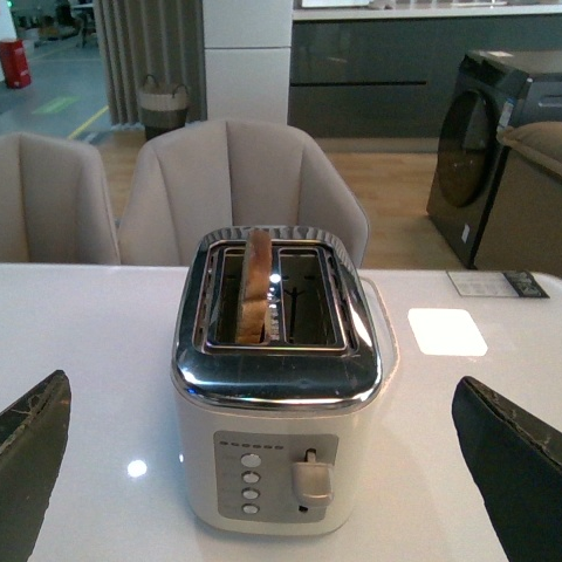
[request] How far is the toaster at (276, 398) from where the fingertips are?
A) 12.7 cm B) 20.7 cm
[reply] B) 20.7 cm
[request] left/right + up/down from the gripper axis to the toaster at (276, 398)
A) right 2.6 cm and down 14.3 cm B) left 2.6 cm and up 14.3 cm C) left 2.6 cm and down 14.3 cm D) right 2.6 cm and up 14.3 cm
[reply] A) right 2.6 cm and down 14.3 cm
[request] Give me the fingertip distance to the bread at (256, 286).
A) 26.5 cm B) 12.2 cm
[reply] A) 26.5 cm
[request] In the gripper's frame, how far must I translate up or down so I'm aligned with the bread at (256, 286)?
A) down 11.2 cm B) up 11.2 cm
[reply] A) down 11.2 cm
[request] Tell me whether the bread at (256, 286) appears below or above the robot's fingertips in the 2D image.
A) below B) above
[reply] B) above
